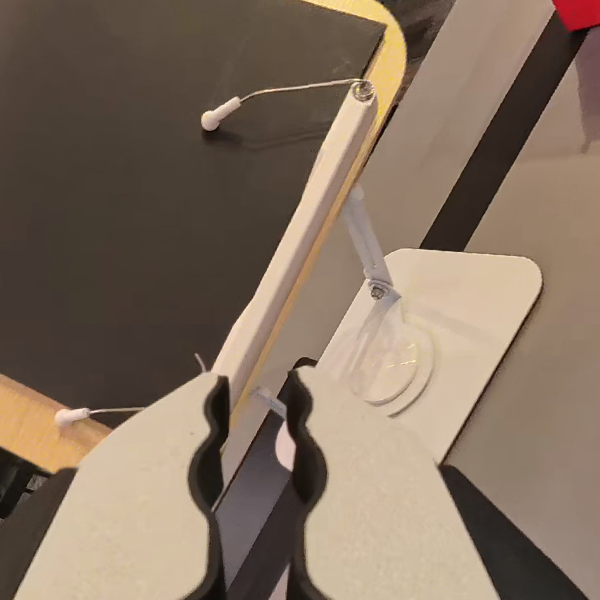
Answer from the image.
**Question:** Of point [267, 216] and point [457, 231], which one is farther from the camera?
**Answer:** point [457, 231]

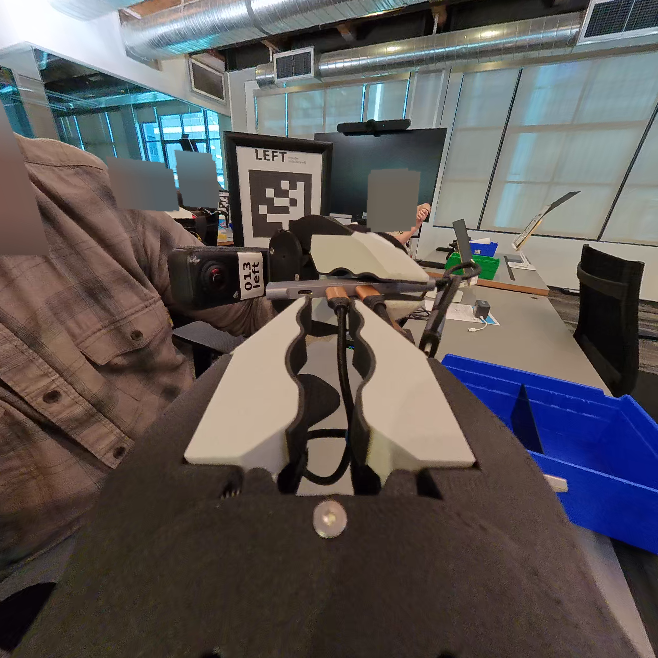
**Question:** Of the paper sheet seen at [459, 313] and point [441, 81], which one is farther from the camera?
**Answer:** point [441, 81]

